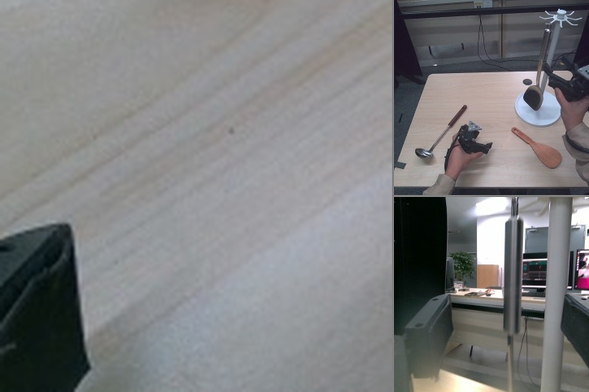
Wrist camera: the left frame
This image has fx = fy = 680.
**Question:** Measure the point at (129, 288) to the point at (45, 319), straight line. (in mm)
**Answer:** 39 mm

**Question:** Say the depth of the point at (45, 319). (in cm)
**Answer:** 8.6 cm

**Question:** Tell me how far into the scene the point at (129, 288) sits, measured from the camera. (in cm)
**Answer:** 12.4 cm

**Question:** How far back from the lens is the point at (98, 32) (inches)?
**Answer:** 5.9 in

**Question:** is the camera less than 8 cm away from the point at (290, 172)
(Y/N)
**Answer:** N

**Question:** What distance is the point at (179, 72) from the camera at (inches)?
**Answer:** 5.7 in

